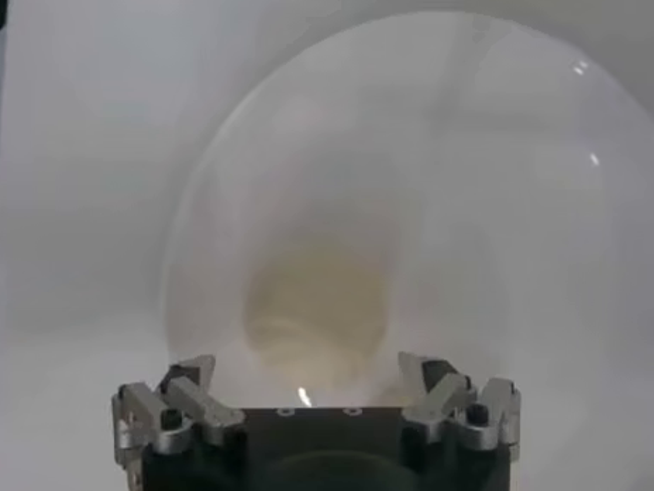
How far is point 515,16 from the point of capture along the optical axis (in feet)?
0.942

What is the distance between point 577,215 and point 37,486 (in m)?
0.346

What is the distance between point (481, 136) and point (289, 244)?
12.5 centimetres

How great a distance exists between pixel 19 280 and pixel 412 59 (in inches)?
9.45

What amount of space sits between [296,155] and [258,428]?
0.486 ft

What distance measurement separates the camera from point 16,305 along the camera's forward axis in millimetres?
235

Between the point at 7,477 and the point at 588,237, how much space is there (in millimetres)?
360

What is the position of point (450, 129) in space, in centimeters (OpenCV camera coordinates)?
(6.9, -6.5, 26.9)

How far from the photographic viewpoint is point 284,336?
0.259 metres

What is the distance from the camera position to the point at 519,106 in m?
0.268

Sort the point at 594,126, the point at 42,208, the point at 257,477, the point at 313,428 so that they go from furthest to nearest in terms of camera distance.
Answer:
the point at 594,126 > the point at 42,208 > the point at 313,428 > the point at 257,477

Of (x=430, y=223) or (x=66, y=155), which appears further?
(x=430, y=223)

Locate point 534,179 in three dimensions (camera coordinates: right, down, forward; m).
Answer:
(0.120, -0.038, 0.282)

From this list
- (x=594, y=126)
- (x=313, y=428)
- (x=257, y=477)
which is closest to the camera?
(x=257, y=477)

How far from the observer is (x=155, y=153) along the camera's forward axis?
0.812ft

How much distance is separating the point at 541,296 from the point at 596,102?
11.3 cm

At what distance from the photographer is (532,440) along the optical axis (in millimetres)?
288

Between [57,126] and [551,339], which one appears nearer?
[57,126]

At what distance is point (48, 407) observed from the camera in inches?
9.40

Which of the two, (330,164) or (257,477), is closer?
(257,477)

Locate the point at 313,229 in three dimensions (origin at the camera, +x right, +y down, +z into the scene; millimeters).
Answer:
(-8, -9, 260)

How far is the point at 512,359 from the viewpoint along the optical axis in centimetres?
28.8

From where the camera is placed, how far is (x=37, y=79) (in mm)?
235
